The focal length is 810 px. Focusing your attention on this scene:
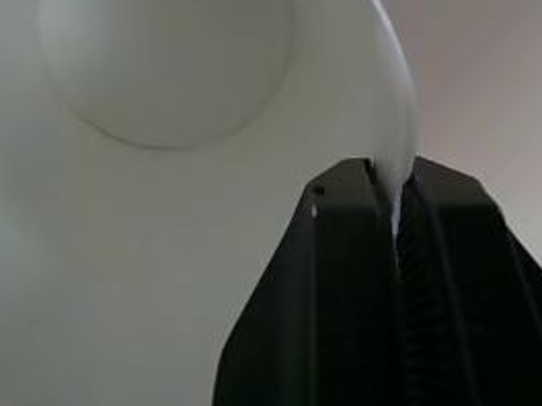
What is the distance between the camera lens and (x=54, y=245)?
4.99 inches

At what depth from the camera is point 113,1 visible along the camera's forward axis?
148 mm

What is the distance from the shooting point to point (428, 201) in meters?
0.079

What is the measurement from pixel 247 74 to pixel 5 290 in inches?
2.54

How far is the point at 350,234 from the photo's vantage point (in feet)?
0.251

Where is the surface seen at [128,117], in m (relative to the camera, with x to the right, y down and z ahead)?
(-0.027, -0.016, 0.155)

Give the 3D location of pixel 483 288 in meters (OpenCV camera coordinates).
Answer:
(0.018, 0.007, 0.070)

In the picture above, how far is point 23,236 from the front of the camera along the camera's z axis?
0.402 feet

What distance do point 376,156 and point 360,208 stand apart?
2.2 centimetres

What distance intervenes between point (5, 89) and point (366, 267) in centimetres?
8.5

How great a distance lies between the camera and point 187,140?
0.156 metres

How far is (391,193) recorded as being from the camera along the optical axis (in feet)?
0.300

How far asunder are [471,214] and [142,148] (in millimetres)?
92

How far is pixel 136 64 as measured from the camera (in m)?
0.152

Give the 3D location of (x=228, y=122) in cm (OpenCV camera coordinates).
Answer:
(-0.8, -1.6, 15.6)

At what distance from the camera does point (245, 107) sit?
155 mm
